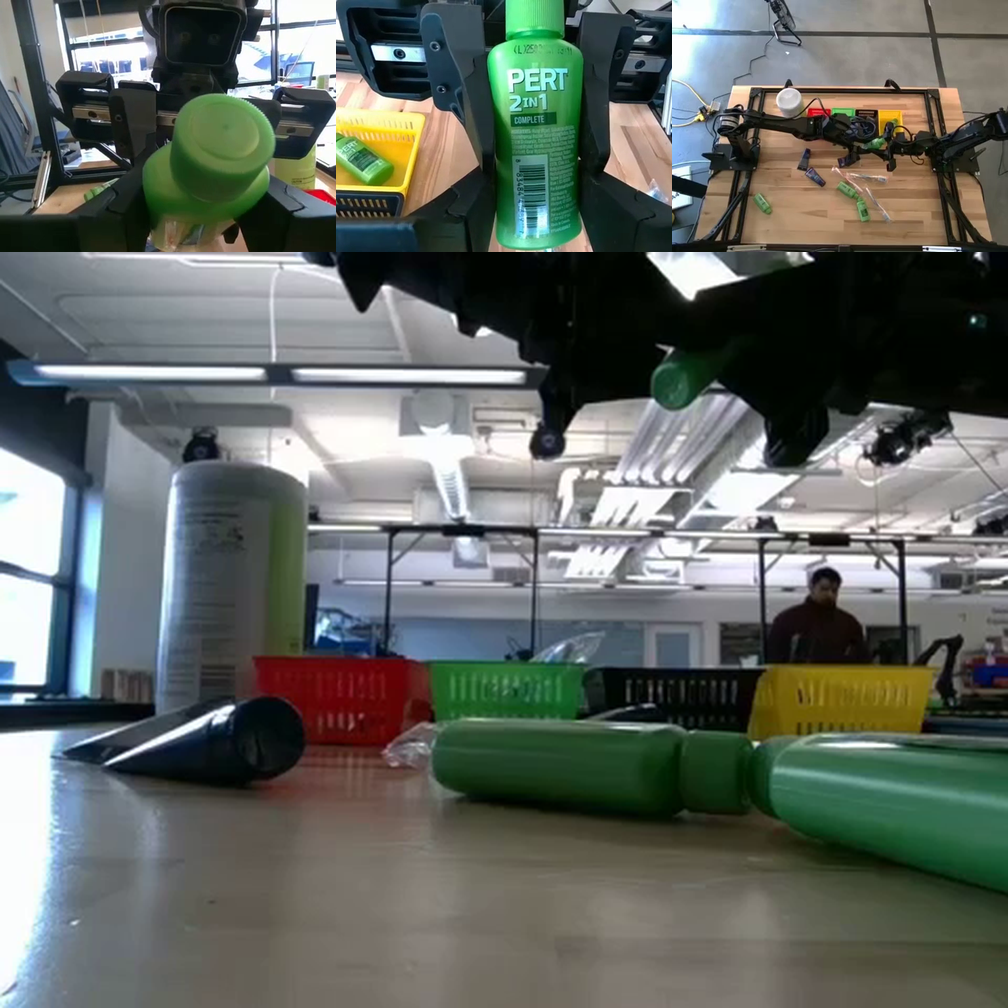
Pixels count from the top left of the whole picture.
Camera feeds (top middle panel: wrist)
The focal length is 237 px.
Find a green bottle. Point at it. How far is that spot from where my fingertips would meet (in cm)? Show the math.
Where the fingertips would meet: at (536, 174), depth ≈ 11.0 cm
Green bottle: at (356, 157), depth ≈ 29.4 cm
Forward = object depth − fingertip depth = 29.4 − 11.0 = 18.4 cm
Right of the fingertips ≈ -20.8 cm
Down from the fingertips ≈ 1.2 cm
Distance = √(forward² + right² + down²) = √(18.4² + (-20.8)² + 1.2²) = 27.8 cm
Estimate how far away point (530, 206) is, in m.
0.08
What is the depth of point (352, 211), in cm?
25.7
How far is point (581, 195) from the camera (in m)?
0.10
